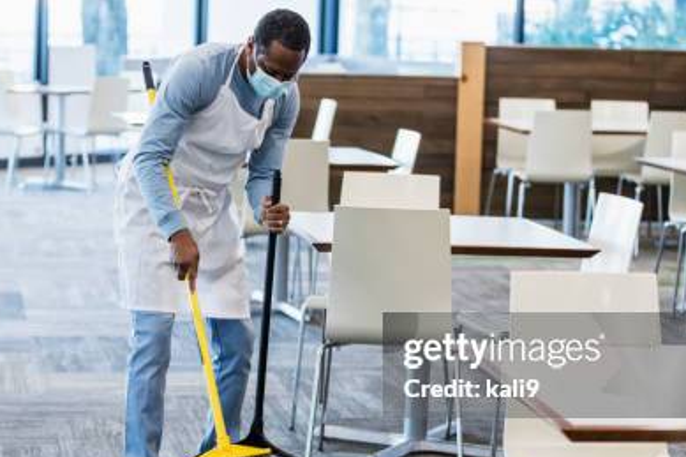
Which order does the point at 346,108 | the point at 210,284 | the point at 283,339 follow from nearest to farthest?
the point at 210,284 < the point at 283,339 < the point at 346,108

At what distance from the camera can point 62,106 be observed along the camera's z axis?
12.6m

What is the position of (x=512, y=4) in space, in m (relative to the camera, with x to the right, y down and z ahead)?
(1.46, -1.94, 14.50)

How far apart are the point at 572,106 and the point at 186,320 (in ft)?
15.9

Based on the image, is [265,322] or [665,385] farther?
[265,322]

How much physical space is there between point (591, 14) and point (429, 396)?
30.2 feet

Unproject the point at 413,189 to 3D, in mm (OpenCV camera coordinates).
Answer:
(247, -136, 5846)

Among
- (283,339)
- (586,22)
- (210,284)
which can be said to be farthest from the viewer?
(586,22)

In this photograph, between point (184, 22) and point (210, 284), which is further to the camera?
point (184, 22)

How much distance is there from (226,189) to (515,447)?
1.27m

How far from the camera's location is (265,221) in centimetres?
432

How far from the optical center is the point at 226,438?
14.3ft

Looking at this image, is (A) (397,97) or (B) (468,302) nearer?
(B) (468,302)

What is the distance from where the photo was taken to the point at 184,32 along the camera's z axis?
14.9 metres

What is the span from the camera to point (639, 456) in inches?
141

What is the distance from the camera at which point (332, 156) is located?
8085 mm

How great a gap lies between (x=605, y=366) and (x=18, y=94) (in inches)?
436

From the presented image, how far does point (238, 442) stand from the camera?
14.6ft

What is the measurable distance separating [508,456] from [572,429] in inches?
36.1

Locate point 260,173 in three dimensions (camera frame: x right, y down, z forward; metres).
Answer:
(-0.23, -0.15, 4.53)

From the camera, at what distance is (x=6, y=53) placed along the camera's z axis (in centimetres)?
1400

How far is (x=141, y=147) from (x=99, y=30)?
1062 centimetres

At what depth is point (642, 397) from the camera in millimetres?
2884
